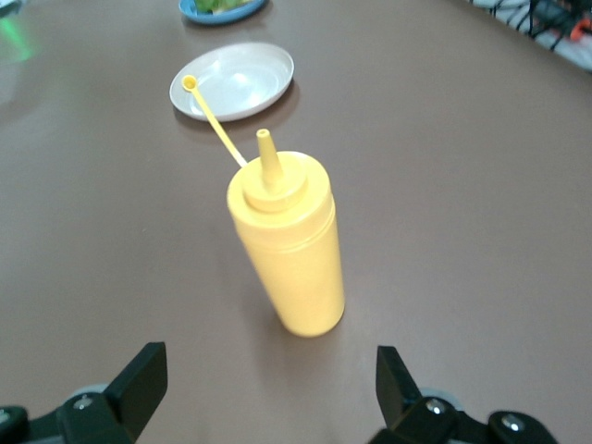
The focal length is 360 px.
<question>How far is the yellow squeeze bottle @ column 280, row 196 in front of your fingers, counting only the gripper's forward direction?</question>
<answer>Estimated 4 cm.</answer>
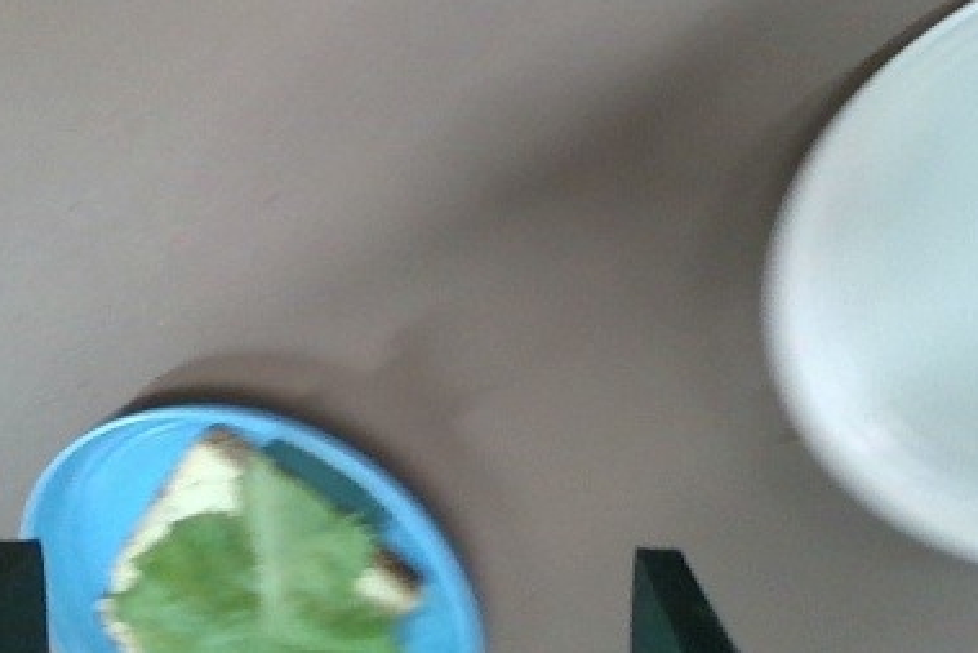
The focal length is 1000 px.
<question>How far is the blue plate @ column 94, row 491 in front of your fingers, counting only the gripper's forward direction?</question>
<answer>Estimated 25 cm.</answer>
